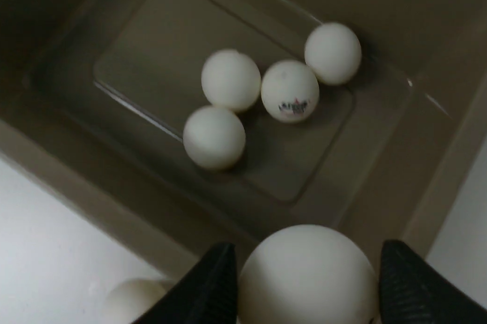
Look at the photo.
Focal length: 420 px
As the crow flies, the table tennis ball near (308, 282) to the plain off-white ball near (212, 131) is 0.166 m.
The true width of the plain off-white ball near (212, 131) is 0.038 m.
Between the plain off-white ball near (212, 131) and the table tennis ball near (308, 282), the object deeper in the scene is the plain off-white ball.
